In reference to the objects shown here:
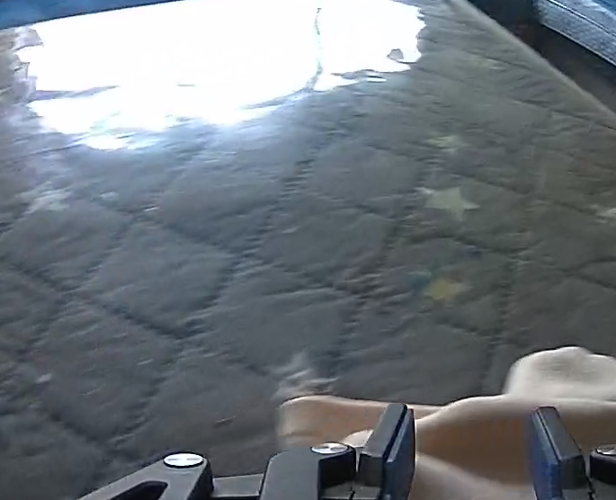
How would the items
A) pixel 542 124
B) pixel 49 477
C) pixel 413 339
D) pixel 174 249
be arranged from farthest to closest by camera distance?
pixel 542 124 → pixel 174 249 → pixel 413 339 → pixel 49 477

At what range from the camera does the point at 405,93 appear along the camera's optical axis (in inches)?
15.64

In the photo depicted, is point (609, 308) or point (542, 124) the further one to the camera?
point (542, 124)

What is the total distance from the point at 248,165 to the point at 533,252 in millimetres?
144

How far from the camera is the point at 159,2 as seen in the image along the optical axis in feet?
4.334

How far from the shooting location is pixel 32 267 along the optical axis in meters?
0.269

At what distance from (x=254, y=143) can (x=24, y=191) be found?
4.78 inches

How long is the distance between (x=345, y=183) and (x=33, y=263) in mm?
152

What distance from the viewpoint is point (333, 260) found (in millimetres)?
281

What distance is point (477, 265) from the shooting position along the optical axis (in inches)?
11.09

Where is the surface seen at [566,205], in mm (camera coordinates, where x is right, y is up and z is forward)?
(130, 23, 320)

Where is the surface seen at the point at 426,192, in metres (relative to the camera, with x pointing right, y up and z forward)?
(0.057, 0.028, 0.320)

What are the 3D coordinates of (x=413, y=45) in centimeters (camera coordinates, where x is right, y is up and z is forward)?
(7.0, 14.5, 45.2)

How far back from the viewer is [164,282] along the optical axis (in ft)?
0.875

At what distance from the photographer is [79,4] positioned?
4.237 ft

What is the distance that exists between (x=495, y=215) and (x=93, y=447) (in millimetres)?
208

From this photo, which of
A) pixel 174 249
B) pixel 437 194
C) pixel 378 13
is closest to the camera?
pixel 174 249

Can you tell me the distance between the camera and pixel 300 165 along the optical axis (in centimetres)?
33.0

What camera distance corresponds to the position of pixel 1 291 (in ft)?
0.847

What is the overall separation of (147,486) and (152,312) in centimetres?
16.3

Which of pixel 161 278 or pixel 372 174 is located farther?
pixel 372 174

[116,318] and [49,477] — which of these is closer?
[49,477]

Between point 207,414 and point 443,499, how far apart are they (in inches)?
3.43
